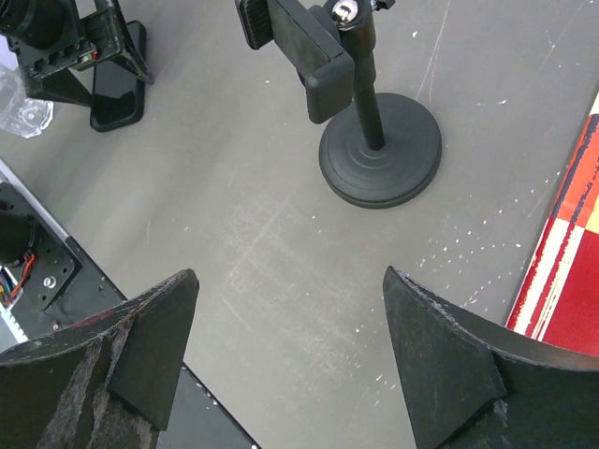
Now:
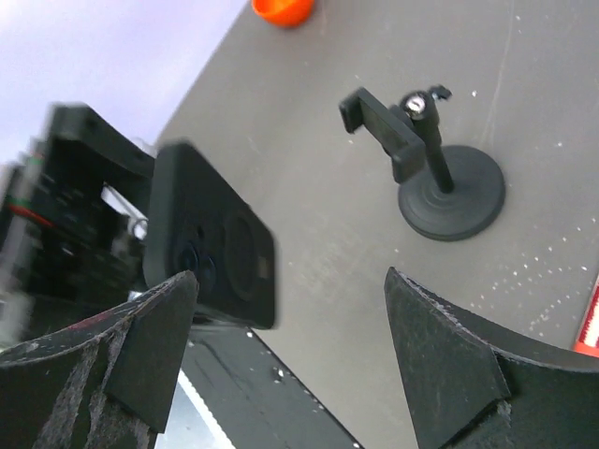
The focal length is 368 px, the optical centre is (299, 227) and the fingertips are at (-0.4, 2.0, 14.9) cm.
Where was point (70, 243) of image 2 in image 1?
out of view
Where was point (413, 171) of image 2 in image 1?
[335, 106]
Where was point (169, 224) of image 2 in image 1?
out of view
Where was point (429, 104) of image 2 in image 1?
[363, 11]
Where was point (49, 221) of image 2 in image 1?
out of view
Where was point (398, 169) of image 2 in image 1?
[314, 99]
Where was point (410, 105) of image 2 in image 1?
[338, 10]
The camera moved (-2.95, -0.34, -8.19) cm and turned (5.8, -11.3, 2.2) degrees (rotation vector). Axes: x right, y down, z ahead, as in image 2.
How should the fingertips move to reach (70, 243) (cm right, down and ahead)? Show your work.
In image 1: out of view, so can't triangulate
Depth: about 19.2 cm
Right of the camera: about -12.1 cm
Down from the camera: about 0.9 cm
From the fingertips = (right, down, depth) - fingertips = (-12.1, 0.9, 19.2) - (-0.4, 2.0, 14.9) = (-11.7, -1.1, 4.3) cm
Would closing now pinch that exact spot? no
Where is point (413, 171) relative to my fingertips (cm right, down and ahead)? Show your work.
In image 1: (335, 106)
Lens distortion: small
With the camera's turn undone = (335, 106) rotated by (-5.8, 11.3, -2.2) degrees = (405, 140)
Shift in y = 140 - 171 = -31 px
Pixels from centre = 140 - 227 = -87 px
Depth = (focal length * move down - pixels from centre * move ahead) / shift = (368 * (-0.34) - (-87) * (-8.19)) / (-31) = (-125.12 - 712.53) / (-31) = -837.65 / (-31) = 27.0 cm
Right of the camera = (x - centre x) * depth / focal length = (413 - 299) * 27.0 / 368 = 8.4 cm
Down from the camera = (y - centre y) * depth / focal length = (171 - 227) * 27.0 / 368 = -4.1 cm
From the fingertips = (right, down, depth) - fingertips = (8.4, -4.1, 27.0) - (-0.4, 2.0, 14.9) = (8.8, -6.1, 12.1) cm
Would closing now pinch that exact spot? no
